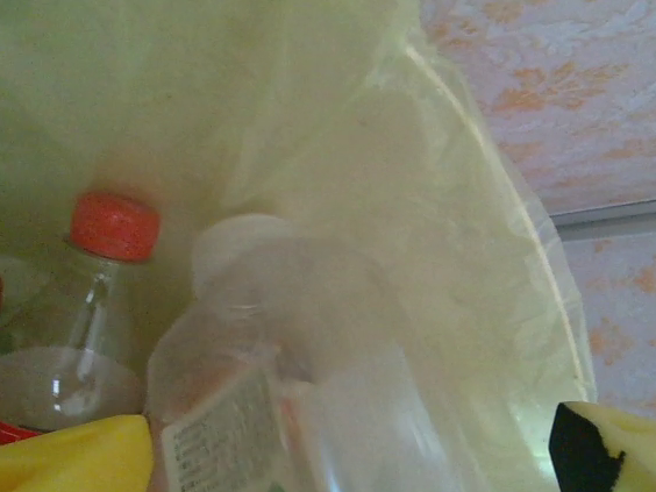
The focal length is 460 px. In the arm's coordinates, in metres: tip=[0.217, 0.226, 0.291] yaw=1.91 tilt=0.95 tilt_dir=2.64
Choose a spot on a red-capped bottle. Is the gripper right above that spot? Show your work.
Red-capped bottle: pixel (63, 366)
Going straight down, the gripper lands at: (121, 374)
Offset right in the image ≈ -0.020 m
Offset up in the image ≈ 0.004 m
Image right, in the arm's axes = (cos(yaw), sin(yaw)) = (cos(1.91), sin(1.91)) = (-0.333, 0.943)
Image up, in the arm's axes = (-sin(yaw), cos(yaw)) = (-0.943, -0.333)
Move = offset right × image right + offset up × image up = -0.020 × (-0.333, 0.943) + 0.004 × (-0.943, -0.333) = (0.003, -0.020) m
Goal = tip + move = (0.217, 0.226) + (0.003, -0.020) = (0.220, 0.206) m
Length of the move = √(0.003² + (-0.020)²) = 0.02022 m
Lined up (within 0.02 m)? 0.02022 ≥ 0.02, so no
